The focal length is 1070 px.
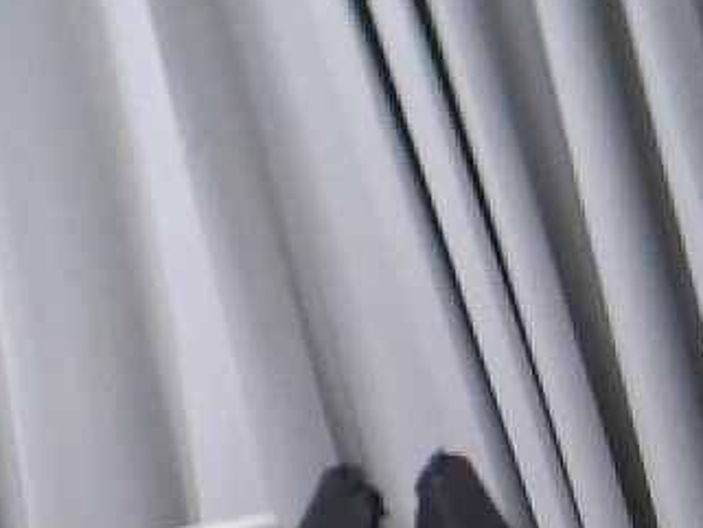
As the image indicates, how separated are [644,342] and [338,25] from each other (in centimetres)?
31.4

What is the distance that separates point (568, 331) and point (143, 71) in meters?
0.361

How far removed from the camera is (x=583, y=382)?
2.400 ft

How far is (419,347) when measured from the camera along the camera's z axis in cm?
76.2

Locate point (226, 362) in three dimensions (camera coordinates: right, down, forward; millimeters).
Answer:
(-86, 68, 750)

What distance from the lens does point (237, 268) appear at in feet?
2.507

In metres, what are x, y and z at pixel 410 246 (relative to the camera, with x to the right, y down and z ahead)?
(0.042, -0.012, 0.760)

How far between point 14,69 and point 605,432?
0.512 m

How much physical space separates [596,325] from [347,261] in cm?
18.7

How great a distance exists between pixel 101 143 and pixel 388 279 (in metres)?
0.247

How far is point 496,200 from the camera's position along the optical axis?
74.7 centimetres

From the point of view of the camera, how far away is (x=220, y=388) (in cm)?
75.3

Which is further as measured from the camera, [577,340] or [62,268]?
[62,268]

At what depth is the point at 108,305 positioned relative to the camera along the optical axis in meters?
0.815

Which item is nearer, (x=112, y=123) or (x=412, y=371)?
(x=412, y=371)

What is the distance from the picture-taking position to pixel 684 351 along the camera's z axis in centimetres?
72.7

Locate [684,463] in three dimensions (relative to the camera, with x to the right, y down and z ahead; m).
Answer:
(0.220, 0.132, 0.702)

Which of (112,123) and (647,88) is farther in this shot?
(112,123)

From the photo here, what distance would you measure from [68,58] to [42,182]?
0.336 ft

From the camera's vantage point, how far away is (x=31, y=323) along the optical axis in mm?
789

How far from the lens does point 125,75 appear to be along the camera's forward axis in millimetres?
804
